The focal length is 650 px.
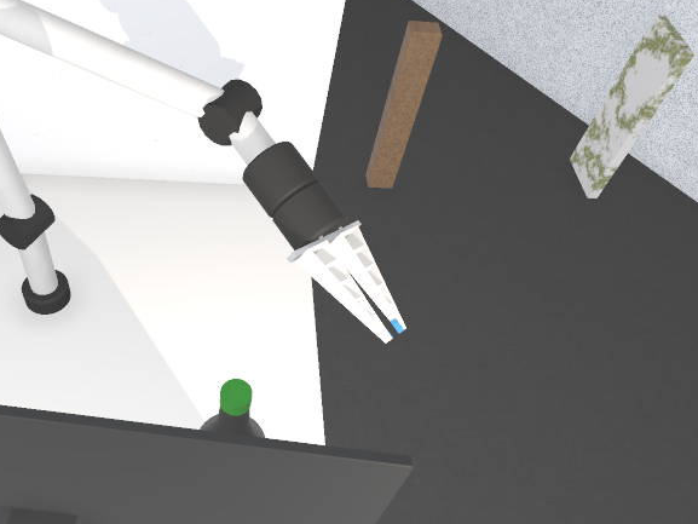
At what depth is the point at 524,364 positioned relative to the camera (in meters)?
2.188

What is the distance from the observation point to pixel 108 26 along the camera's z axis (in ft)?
3.023

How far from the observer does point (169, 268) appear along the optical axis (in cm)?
103.9

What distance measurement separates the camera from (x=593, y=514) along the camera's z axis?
1897 mm

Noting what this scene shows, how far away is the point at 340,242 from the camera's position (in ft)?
2.299

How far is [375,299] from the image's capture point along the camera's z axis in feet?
2.288

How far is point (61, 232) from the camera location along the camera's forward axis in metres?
1.042

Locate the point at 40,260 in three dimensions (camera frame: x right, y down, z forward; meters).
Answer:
(-0.433, -0.002, 0.866)

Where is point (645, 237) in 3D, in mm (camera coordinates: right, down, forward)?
(1156, -92, 2699)

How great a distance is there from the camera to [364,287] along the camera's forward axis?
701 mm

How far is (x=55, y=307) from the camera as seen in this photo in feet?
3.054
